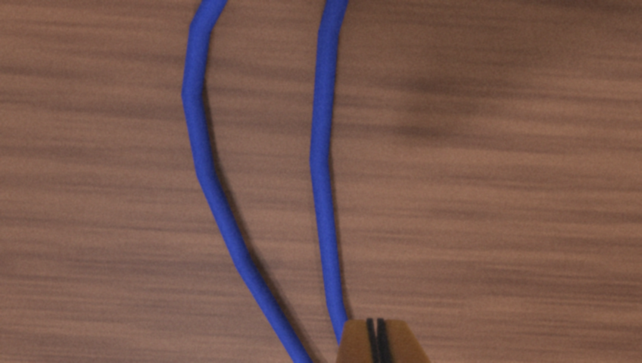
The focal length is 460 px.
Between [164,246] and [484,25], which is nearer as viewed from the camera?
[484,25]

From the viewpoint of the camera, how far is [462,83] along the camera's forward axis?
135 mm

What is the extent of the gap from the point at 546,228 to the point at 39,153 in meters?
0.16

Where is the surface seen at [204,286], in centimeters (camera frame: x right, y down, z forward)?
(-4.0, 3.6, 15.9)

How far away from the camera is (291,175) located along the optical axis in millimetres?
145

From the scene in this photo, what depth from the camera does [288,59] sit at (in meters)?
0.13

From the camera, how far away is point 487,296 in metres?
0.16

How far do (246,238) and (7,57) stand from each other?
0.09 m

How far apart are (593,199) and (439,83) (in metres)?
0.06

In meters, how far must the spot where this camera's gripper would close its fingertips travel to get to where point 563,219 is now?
0.09

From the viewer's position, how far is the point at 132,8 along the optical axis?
128mm

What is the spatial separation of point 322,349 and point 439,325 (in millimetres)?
43

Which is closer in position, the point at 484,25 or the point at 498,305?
the point at 484,25

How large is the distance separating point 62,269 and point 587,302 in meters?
0.18

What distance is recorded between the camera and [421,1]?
4.99 inches

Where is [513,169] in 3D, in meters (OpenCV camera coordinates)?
(0.061, -0.004, 0.144)

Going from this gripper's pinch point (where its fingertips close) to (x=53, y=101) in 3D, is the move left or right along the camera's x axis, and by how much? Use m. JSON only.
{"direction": "left", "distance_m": 0.091}

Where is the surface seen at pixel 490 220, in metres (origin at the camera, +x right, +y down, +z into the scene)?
(0.056, 0.013, 0.150)

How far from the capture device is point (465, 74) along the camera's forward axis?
13.4cm

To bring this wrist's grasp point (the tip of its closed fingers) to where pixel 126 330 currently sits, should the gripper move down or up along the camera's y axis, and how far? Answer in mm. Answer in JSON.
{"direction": "down", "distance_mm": 23}

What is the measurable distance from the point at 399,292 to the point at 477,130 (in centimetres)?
6.1

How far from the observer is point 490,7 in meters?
0.13

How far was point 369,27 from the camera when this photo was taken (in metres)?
0.13

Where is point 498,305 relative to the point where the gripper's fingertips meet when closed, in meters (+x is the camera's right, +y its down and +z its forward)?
(0.051, 0.012, 0.064)
